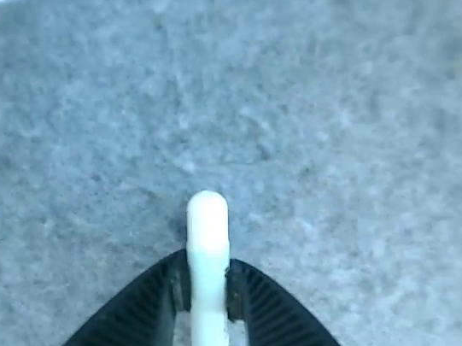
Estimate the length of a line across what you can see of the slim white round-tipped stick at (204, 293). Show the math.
Actual size ≈ 1.1 cm
Endpoints: (191, 293), (225, 293)
Apparent size = 225 - 191 = 34 px
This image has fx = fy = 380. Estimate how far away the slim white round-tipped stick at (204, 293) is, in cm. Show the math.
Depth = focal length * actual size / apparent size = 380 * 1.1 / 34 = 12.3 cm
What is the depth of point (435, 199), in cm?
13.4
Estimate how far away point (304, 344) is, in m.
0.09
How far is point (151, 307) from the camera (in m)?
0.10
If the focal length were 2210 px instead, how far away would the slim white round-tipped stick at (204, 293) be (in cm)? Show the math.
Depth = focal length * actual size / apparent size = 2210 * 1.1 / 34 = 71.5 cm
